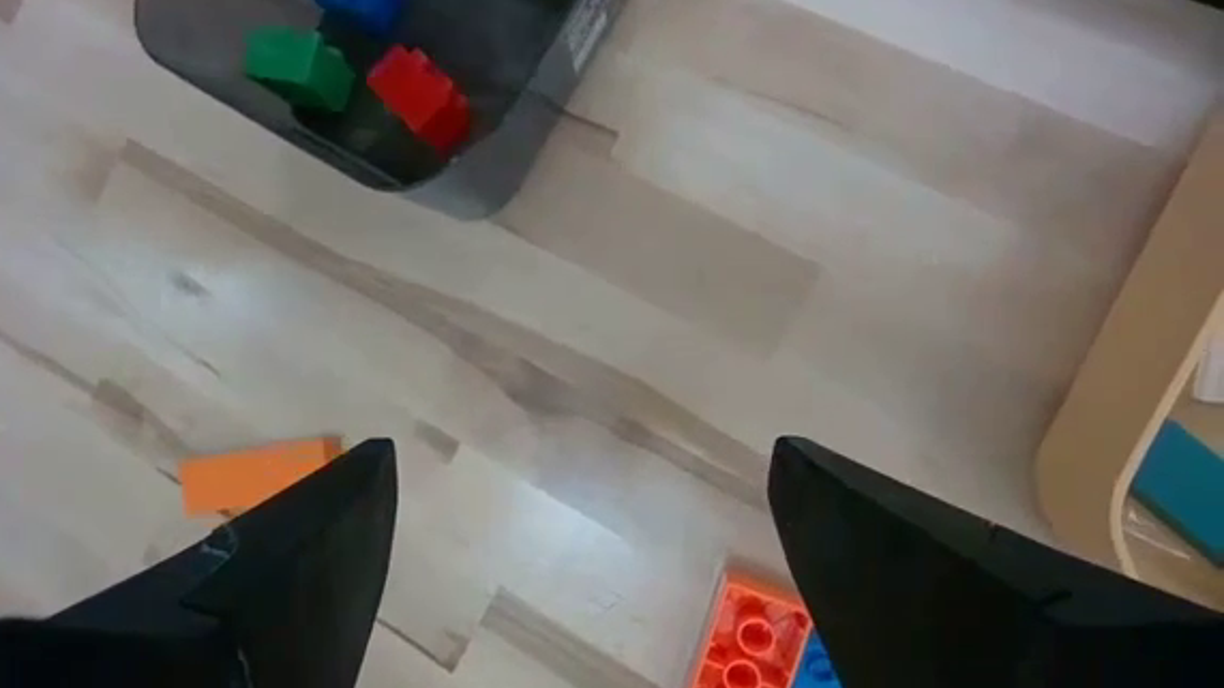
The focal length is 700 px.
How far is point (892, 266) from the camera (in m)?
0.263
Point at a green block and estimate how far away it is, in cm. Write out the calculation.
Pixel: (296, 67)
Endpoints: (294, 103), (304, 33)
Apparent size = √((304 - 294)² + (103 - 33)²) = 71 px
Actual size ≈ 2.8 cm
Depth = focal length × actual size / apparent size = 700 × 2.8 / 71 = 27.6 cm
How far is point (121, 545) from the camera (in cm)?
33.2
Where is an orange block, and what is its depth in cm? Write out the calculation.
Pixel: (759, 618)
Endpoints: (699, 656), (790, 686)
Apparent size = √((790 - 699)² + (686 - 656)²) = 96 px
Actual size ≈ 3.3 cm
Depth = focal length × actual size / apparent size = 700 × 3.3 / 96 = 24.1 cm
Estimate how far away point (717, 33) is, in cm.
28.1
